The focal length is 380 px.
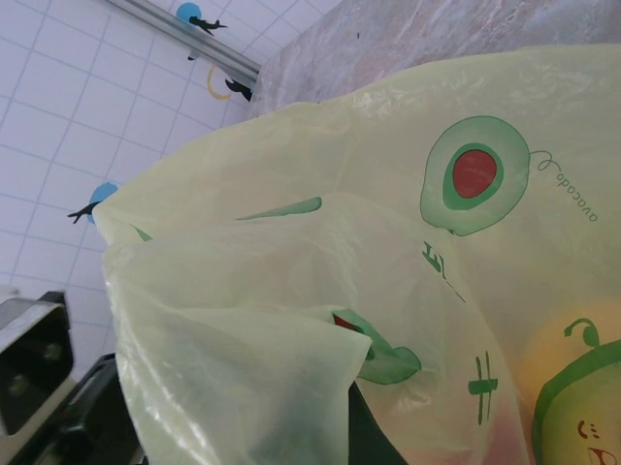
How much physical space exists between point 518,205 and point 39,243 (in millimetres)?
740

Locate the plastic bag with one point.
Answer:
(242, 320)

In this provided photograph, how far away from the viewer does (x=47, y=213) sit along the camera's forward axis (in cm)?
65.9

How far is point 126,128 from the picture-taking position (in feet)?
2.366

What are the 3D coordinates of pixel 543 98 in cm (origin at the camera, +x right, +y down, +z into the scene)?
(13.4, -7.9, 22.0)

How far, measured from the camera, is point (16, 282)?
0.641 meters

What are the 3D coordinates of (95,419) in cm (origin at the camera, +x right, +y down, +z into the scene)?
(-10.7, 9.2, 18.4)

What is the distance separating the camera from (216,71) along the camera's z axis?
81.0 cm

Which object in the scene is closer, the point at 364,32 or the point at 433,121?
the point at 433,121

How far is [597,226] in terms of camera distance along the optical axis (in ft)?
0.645

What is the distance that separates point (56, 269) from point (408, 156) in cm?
67.8

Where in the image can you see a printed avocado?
(475, 173)

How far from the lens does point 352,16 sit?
0.510 m

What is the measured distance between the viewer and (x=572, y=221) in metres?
0.206

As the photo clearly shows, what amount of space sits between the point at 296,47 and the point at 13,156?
1.685 ft

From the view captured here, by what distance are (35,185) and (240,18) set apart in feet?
1.533

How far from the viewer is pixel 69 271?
68.0 centimetres

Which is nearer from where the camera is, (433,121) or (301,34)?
(433,121)
